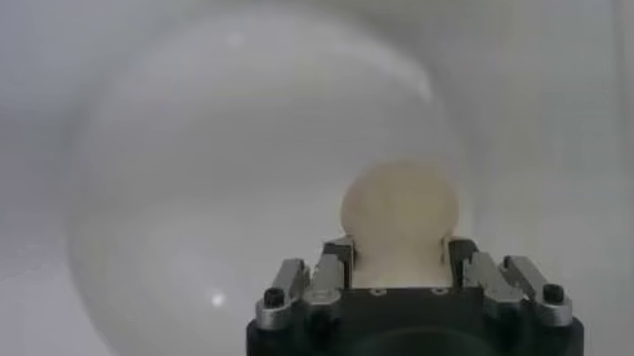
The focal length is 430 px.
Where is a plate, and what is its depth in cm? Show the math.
Pixel: (195, 165)
Edge pixels: (88, 306), (392, 46)
Span in the image = sqrt((392 - 88)**2 + (306 - 46)**2) = 400 px
Physical span ~ 30.8 cm
Depth = focal length * physical span / span in the image = 430 * 30.8 / 400 = 33.1 cm
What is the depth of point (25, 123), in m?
0.310
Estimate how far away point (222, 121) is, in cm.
33.8
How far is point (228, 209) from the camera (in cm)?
33.9
